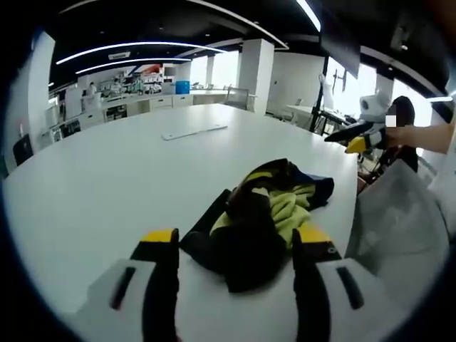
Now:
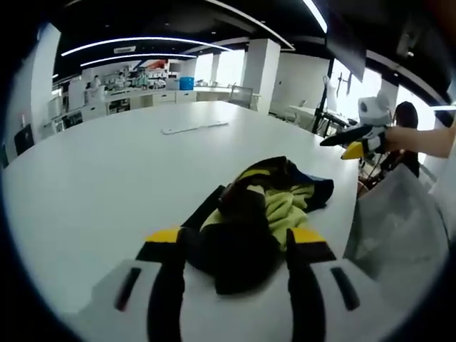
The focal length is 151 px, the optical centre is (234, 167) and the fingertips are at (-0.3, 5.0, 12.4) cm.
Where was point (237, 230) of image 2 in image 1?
[245, 231]
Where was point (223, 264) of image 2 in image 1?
[232, 264]
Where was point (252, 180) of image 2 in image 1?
[256, 183]
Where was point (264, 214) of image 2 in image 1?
[270, 214]
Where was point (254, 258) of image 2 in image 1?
[262, 257]
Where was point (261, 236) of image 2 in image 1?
[267, 236]
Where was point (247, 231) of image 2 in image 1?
[254, 232]
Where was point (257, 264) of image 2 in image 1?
[265, 263]
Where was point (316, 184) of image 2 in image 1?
[317, 184]
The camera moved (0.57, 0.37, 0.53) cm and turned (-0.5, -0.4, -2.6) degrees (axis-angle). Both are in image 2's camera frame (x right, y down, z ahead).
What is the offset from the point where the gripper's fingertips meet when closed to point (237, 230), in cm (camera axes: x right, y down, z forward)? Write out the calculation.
In image 1: (245, 231)
Lens distortion: small
Corrected for the turn = (245, 231) rotated by (0.5, 0.4, 2.6) degrees = (243, 230)
Shift in x = 243 - 237 = 6 px, too small to triangulate
Estimated depth ≈ 16.2 cm
Right of the camera ≈ 0.4 cm
Down from the camera ≈ 7.2 cm
Offset = (right, down, depth) - fingertips = (0.4, 7.2, 16.2) - (-0.3, 5.0, 12.4) = (0.7, 2.2, 3.8) cm
Between the fingers? no
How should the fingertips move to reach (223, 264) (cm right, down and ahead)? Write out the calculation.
In image 1: (232, 264)
Lens distortion: too large to triangulate
Estimated depth ≈ 13.5 cm
Right of the camera ≈ -1.2 cm
Down from the camera ≈ 10.3 cm
Offset = (right, down, depth) - fingertips = (-1.2, 10.3, 13.5) - (-0.3, 5.0, 12.4) = (-0.9, 5.3, 1.1) cm
Between the fingers? no
